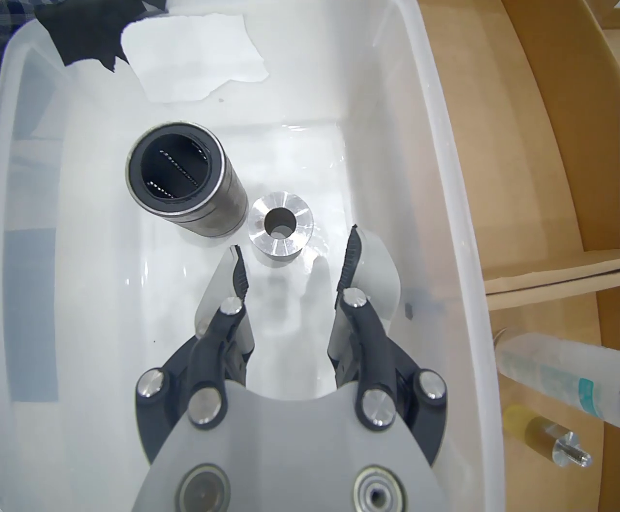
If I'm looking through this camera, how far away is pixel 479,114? 19.9 centimeters.
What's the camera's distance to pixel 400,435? 5.1 centimeters.
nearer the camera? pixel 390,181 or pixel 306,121 Pixel 390,181.
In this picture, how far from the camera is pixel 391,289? 9.9 centimeters.
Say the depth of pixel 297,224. 13.1 centimeters.
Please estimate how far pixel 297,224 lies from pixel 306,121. 10.8 centimeters.
